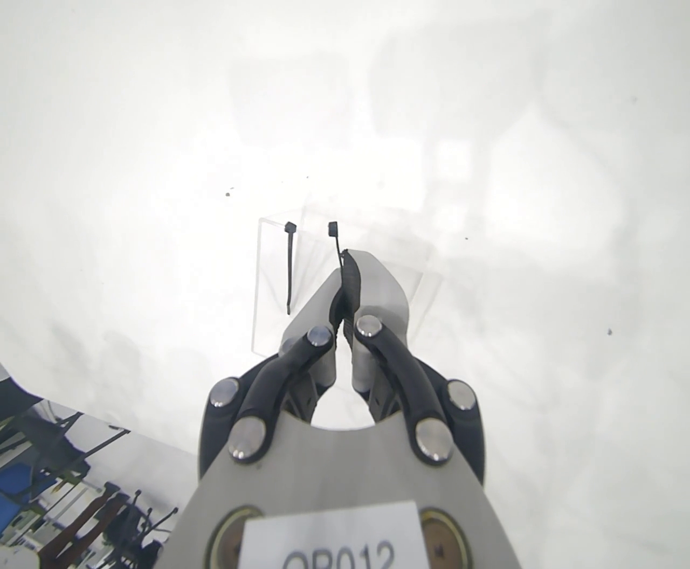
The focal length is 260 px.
Q: Estimate the distance that separates the surface at (242, 513) and the surface at (482, 34). Use cm.
A: 17.6
Q: How far back is the surface at (138, 439) relative to the surface at (280, 281), as seen by the camera? Use cm.
A: 209.7
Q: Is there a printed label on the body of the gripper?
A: Yes, there is.
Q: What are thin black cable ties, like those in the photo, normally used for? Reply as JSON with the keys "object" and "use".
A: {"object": "cable tie", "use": "bundling and fastening cables or other items together"}
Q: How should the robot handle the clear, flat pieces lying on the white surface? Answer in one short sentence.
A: Lift them gently by the edges to avoid scratching or bending them.
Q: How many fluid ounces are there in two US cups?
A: 16 fluid ounces
Q: How distant is the surface at (280, 281) from the worktop located at (539, 162)? Use cm.
A: 16.4
